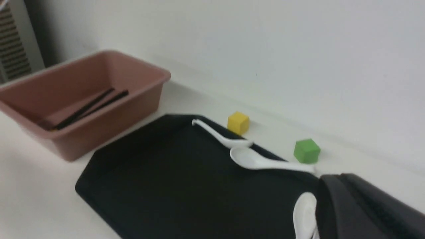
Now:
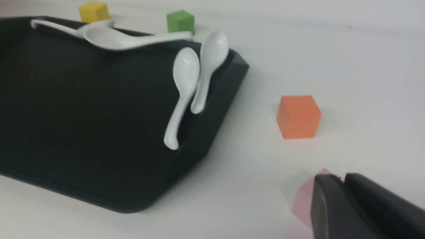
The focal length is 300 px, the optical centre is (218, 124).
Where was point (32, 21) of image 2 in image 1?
[193, 120]
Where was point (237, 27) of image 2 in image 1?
[359, 162]
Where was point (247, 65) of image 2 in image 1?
hidden
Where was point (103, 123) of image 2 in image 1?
out of view
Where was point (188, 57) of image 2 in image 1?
[307, 201]
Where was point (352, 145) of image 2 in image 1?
out of view
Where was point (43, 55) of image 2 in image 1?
[196, 157]
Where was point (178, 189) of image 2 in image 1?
out of view
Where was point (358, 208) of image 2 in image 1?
on the gripper
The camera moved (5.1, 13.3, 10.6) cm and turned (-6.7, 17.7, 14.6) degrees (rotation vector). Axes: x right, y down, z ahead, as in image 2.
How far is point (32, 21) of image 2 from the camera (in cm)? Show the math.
In image 1: (193, 120)
Lens distortion: small
Corrected for the turn = (193, 120) rotated by (6.7, -17.7, -14.6) degrees = (89, 103)
Parallax in y = 103 - 21 = 82 px
Pixels from centre = 103 - 124 = -21 px
Depth = (focal length · move down - pixels from centre · move ahead) / parallax = (300 · 13.3 - (-21) · 10.6) / 82 = (3990 - (-222.6)) / 82 = 4212.6 / 82 = 51.4 cm
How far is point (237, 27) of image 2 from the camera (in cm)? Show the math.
In image 1: (359, 162)
Lens distortion: small
Corrected for the turn = (359, 162) rotated by (6.7, -17.7, -14.6) degrees = (258, 103)
Parallax in y = 103 - 27 = 76 px
Pixels from centre = 103 - 124 = -21 px
Depth = (focal length · move down - pixels from centre · move ahead) / parallax = (300 · 13.3 - (-21) · 10.6) / 76 = (3990 - (-222.6)) / 76 = 4212.6 / 76 = 55.4 cm
